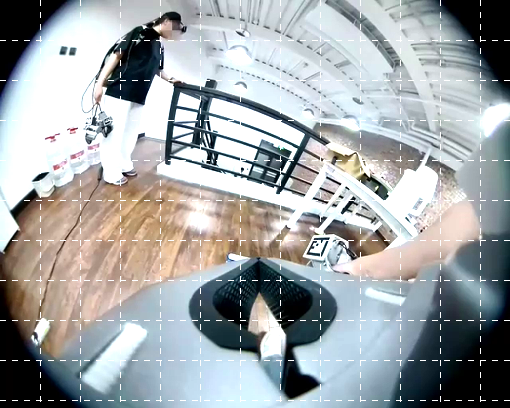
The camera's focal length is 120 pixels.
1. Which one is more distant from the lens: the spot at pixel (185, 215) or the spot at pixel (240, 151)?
the spot at pixel (240, 151)
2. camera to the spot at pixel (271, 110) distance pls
989 millimeters
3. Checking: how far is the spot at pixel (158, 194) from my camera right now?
939 millimeters
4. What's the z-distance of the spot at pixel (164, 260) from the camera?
576 millimeters
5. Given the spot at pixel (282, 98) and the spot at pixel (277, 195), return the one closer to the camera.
the spot at pixel (277, 195)
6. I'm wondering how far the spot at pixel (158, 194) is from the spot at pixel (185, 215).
376 millimeters
